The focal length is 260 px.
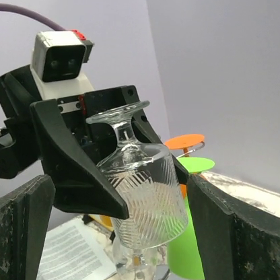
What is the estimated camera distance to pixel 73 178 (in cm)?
21.8

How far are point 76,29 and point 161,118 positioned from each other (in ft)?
1.600

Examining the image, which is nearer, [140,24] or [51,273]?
[51,273]

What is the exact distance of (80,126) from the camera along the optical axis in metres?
0.269

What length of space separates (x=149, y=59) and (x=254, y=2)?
44.3cm

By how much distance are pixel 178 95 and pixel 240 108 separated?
27.3 centimetres

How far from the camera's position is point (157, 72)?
1.080 metres

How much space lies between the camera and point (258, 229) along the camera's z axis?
7.2 centimetres

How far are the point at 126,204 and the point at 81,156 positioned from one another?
0.054 metres

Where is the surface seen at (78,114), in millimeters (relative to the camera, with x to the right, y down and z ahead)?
(-62, -26, 268)

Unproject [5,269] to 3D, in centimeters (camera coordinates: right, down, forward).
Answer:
(-4.7, 4.5, 8.9)

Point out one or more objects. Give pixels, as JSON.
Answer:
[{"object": "wine glass", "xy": [140, 192]}]

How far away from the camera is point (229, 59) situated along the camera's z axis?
80.7 cm

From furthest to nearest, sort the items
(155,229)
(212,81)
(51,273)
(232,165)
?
(232,165) → (212,81) → (51,273) → (155,229)

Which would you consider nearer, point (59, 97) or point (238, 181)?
point (59, 97)

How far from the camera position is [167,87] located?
42.39 inches

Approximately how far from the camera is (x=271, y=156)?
0.817 meters

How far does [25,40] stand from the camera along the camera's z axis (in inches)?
30.19
